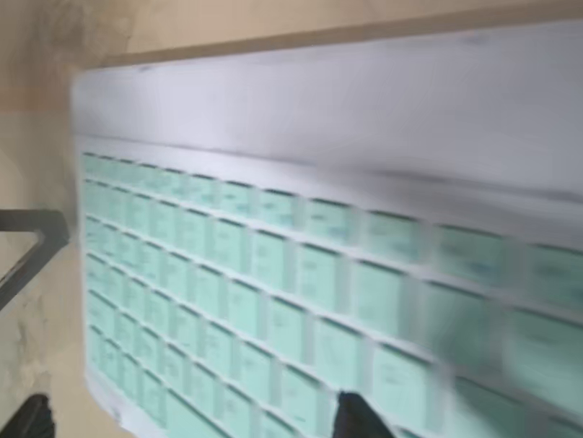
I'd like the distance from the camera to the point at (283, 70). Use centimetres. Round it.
13 centimetres
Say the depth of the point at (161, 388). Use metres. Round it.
0.20 metres
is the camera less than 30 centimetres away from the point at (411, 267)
Yes
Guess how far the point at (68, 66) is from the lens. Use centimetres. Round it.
23 centimetres
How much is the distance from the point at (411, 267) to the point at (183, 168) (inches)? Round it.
3 inches
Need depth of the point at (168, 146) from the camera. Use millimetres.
176 millimetres
